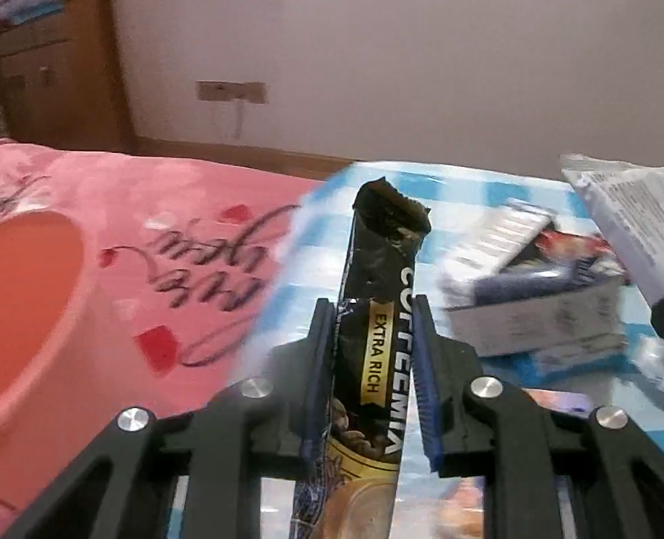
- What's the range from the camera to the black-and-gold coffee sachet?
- about 11.6 centimetres
